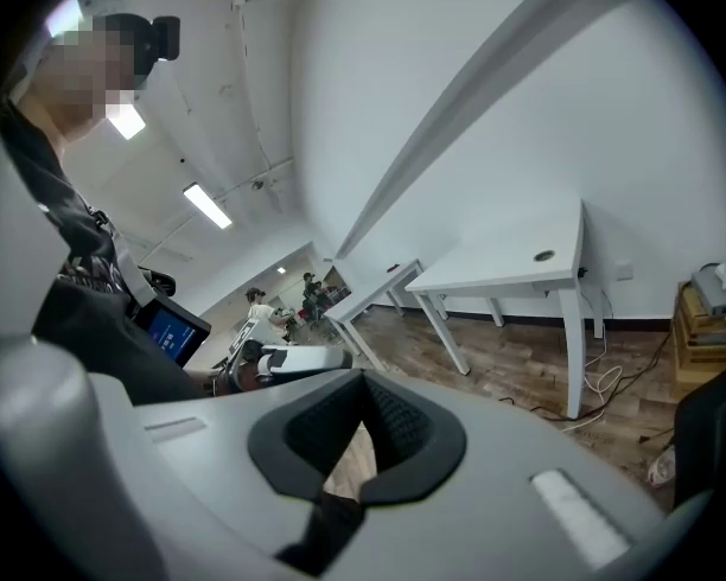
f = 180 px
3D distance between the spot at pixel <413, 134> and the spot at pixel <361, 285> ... 3.16 metres.
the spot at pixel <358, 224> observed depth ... 2.17 metres.
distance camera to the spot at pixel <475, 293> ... 0.60 metres.
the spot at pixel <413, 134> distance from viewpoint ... 0.77 metres.
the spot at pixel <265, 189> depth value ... 2.80 metres.
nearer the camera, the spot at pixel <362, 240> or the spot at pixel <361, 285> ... The spot at pixel <362, 240>.
